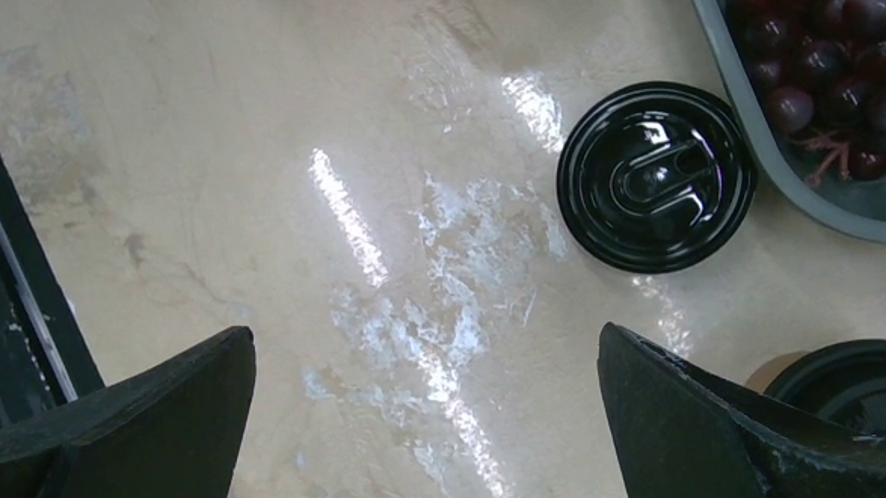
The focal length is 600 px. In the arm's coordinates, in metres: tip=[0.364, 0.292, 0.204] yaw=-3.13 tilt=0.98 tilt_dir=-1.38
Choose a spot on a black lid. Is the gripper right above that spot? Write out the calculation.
Black lid: at (657, 175)
Going straight down, the gripper lands at: (517, 326)
Gap right in the image ≈ 0.074 m
Gap up in the image ≈ 0.074 m
Image right, in the arm's axes = (cos(yaw), sin(yaw)) = (cos(-3.13), sin(-3.13)) = (-1.000, -0.012)
Image up, in the arm's axes = (-sin(yaw), cos(yaw)) = (0.012, -1.000)
Move = gap right · image right + gap up · image up = 0.074 · (-1.000, -0.012) + 0.074 · (0.012, -1.000) = (-0.073, -0.075) m
New position = tip + move = (0.364, 0.292) + (-0.073, -0.075) = (0.291, 0.217) m
Length of the move = √((-0.073)² + (-0.075)²) = 0.105 m
Lined up (within 0.02 m)? 0.105 ≥ 0.02, so no
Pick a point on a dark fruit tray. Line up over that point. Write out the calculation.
Dark fruit tray: at (838, 212)
Going straight down, the gripper lands at: (517, 326)
Gap right in the image ≈ 0.138 m
Gap up in the image ≈ 0.046 m
Image right, in the arm's axes = (cos(yaw), sin(yaw)) = (cos(-3.13), sin(-3.13)) = (-1.000, -0.012)
Image up, in the arm's axes = (-sin(yaw), cos(yaw)) = (0.012, -1.000)
Move = gap right · image right + gap up · image up = 0.138 · (-1.000, -0.012) + 0.046 · (0.012, -1.000) = (-0.137, -0.048) m
New position = tip + move = (0.364, 0.292) + (-0.137, -0.048) = (0.227, 0.244) m
Length of the move = √((-0.137)² + (-0.048)²) = 0.145 m
Lined up to begin with (within 0.02 m)? 0.145 ≥ 0.02, so no
